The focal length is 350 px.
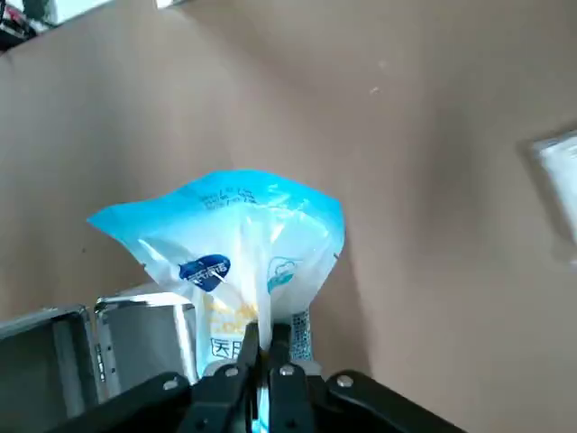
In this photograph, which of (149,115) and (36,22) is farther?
(36,22)

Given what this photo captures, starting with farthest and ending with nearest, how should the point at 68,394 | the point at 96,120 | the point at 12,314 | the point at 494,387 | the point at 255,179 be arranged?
the point at 12,314 > the point at 96,120 > the point at 494,387 > the point at 68,394 > the point at 255,179

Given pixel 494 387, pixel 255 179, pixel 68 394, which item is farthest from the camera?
pixel 494 387

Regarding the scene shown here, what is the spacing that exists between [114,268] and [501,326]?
44.5 centimetres

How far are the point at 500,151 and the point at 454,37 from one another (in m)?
0.114

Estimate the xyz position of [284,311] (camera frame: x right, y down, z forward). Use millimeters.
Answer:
(-2, 38, 142)

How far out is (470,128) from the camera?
322 millimetres

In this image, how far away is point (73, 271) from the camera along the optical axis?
18.50 inches

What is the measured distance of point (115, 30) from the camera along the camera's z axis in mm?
430

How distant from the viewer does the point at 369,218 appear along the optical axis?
353 mm

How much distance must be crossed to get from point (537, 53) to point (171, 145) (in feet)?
1.244

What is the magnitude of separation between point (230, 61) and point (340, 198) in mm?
197

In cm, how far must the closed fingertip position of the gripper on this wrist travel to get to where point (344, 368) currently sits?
24.8

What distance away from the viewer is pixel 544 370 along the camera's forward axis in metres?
0.316

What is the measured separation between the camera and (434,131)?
33.1 centimetres

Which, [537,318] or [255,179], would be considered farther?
[537,318]

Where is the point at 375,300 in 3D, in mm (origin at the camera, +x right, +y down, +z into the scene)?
(88, 85, 356)

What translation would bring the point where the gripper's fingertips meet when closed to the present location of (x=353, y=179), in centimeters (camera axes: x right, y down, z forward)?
(7.4, -9.4, 20.0)

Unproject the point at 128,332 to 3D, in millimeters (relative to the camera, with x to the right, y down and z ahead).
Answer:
(-158, 112, 341)

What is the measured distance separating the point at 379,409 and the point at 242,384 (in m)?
0.040

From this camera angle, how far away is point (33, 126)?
18.74 inches

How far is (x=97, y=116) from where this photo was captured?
44.4cm

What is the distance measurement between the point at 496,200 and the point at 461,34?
0.157m

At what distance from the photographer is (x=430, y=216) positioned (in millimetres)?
337

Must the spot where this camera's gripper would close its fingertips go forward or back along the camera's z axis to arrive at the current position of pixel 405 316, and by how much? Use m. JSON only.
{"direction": "forward", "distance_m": 0.193}

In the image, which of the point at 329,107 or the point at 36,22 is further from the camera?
the point at 36,22

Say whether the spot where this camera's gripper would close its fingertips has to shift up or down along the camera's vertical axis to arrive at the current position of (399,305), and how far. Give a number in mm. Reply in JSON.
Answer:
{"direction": "down", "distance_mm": 33}
